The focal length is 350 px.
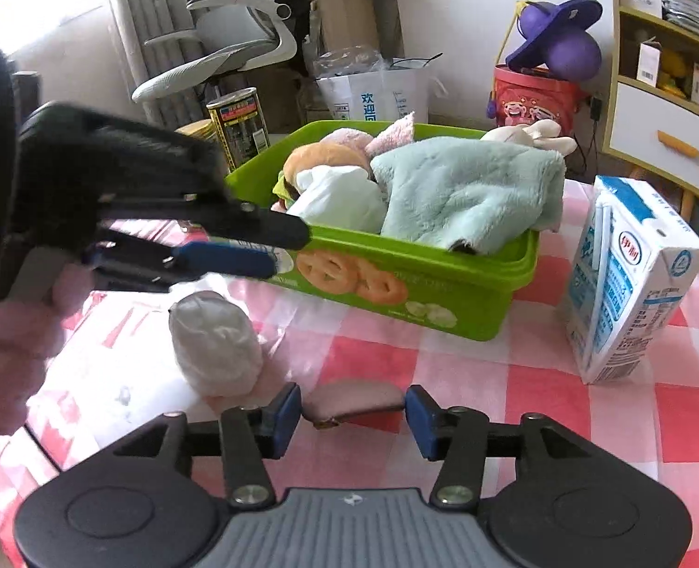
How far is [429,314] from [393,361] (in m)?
0.036

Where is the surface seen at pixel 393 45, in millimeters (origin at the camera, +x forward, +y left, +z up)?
(1198, -177, 1006)

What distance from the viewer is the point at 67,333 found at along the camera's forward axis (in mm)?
275

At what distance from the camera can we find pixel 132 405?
16.7 centimetres

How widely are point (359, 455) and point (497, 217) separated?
0.134 metres

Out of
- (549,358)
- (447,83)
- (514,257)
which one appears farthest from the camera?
(447,83)

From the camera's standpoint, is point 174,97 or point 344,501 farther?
point 174,97

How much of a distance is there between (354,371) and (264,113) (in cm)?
171.5

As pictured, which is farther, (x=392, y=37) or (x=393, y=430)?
(x=392, y=37)

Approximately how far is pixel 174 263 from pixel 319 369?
10.3 centimetres

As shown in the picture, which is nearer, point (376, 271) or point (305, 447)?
point (305, 447)

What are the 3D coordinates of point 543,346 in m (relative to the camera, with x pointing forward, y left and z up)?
(0.189, -0.121, -0.037)

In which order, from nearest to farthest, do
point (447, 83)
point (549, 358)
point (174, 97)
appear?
point (549, 358), point (447, 83), point (174, 97)

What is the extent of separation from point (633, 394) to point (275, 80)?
1.853 metres

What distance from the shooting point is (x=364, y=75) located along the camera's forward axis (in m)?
0.919

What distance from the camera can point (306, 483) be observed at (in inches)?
5.96

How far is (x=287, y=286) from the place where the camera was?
0.258 m

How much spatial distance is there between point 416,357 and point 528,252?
88 millimetres

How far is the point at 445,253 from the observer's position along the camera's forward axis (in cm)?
16.6

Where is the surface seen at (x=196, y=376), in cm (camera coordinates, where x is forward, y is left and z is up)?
(16.1, 7.8, -4.6)

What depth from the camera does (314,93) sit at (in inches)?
48.66

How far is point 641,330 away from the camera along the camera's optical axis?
0.420ft

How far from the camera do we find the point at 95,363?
0.778ft
